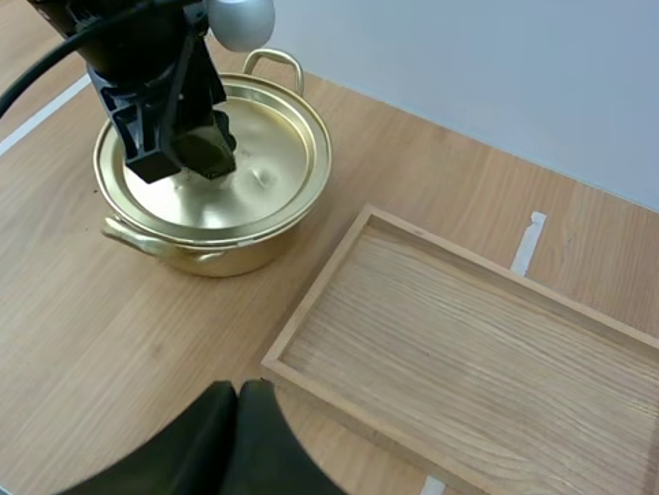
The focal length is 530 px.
Question: Can you tell how far the table at pixel (25, 339) is from the camera?
A: 246 millimetres
B: 781 millimetres
C: 531 millimetres
D: 361 millimetres
Answer: D

Question: The pot at pixel (218, 254) nearer to the lens than point (237, 7)?
A: No
B: Yes
Answer: A

Question: How far away does the tray at pixel (321, 285) sit from the point where this was shot?
A: 233 millimetres
B: 382 millimetres
C: 1030 millimetres
D: 627 millimetres
Answer: B

Question: Camera distance of point (85, 195)?
A: 715 millimetres
B: 1892 millimetres
C: 439 millimetres
D: 1163 millimetres
Answer: C

Question: Checking: how far is point (510, 302) from my camera right now?
A: 407 millimetres
B: 810 millimetres
Answer: A

Question: Roughly how far is the table at pixel (25, 339) from the tray at pixel (321, 285) in the actual scene?
A: 140 millimetres
B: 92 millimetres
C: 213 millimetres
Answer: C

